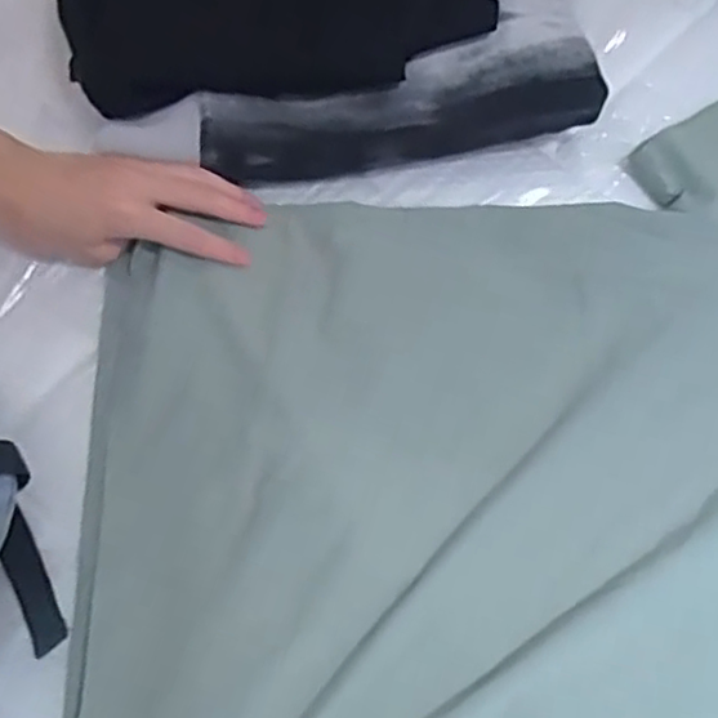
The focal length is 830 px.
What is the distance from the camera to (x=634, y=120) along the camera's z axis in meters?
0.613

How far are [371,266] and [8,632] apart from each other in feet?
1.048

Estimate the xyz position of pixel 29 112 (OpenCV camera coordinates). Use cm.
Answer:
(-22.9, -17.3, 62.1)

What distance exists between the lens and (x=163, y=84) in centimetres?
57.2

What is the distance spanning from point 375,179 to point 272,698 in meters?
0.349

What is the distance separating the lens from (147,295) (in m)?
0.552

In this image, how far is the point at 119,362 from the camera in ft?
1.772

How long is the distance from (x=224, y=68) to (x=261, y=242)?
117 millimetres

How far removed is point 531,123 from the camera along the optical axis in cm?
56.5

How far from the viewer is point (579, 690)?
1.453 ft

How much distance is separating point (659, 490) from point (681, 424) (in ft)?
0.159

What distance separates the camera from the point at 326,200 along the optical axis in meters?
0.594

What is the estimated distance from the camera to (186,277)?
557 mm

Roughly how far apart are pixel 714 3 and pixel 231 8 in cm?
38.8

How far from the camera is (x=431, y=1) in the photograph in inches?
23.15

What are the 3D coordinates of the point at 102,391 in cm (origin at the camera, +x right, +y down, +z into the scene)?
(-15.5, 2.1, 53.2)

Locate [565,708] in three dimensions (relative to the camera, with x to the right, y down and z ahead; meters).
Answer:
(0.115, 0.193, 0.441)
